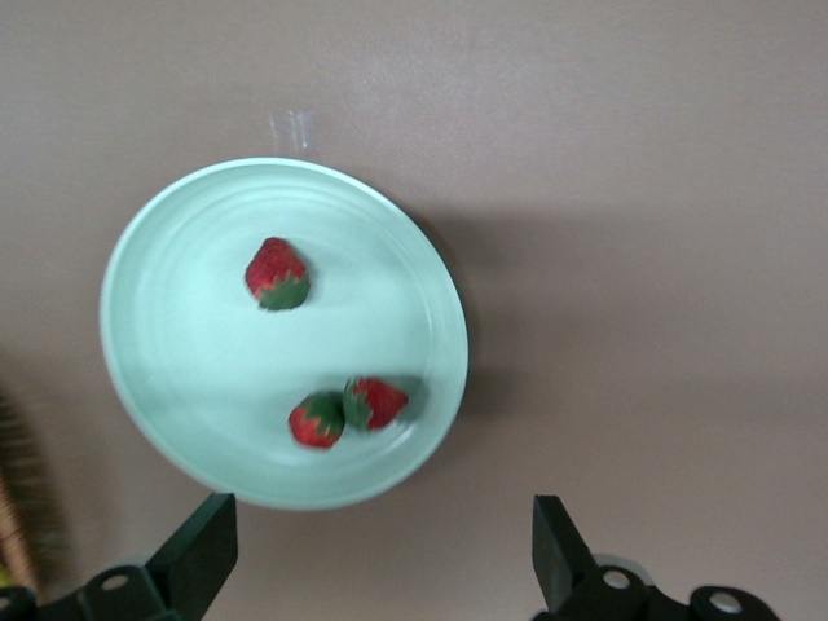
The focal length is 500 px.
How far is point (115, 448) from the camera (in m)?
0.321
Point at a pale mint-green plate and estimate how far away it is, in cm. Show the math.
Position in the image: (181, 364)
Opposite edges: (106, 274), (463, 393)
Apparent span = sqrt((463 - 106)^2 + (393 - 274)^2) = 376 px
Actual span: about 19.8 cm
Distance from the camera = focal length * actual span / apparent span = 500 * 19.8 / 376 = 26.3 cm
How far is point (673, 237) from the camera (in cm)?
26.1
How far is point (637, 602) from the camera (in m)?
0.097
